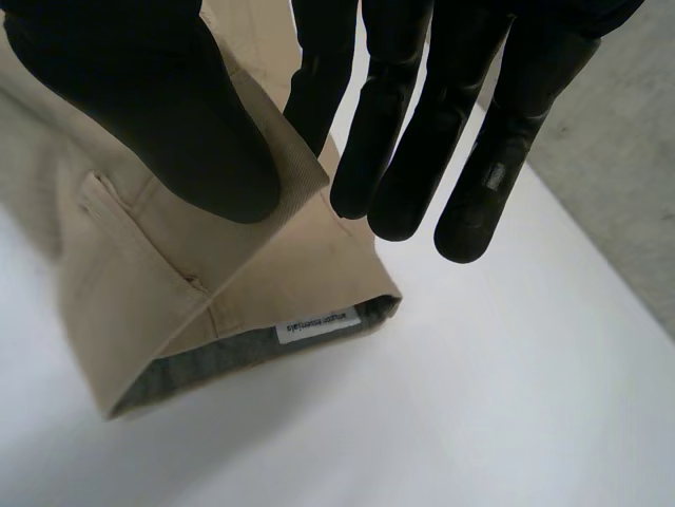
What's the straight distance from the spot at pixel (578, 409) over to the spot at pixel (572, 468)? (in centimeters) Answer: 6.5 cm
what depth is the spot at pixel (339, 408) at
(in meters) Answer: 0.290 m
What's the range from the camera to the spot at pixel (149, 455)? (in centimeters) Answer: 22.8 cm
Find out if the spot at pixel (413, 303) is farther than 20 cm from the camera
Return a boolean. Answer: true
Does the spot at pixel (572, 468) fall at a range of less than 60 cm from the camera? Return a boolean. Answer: true
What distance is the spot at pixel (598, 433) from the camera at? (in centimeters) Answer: 41.6 cm
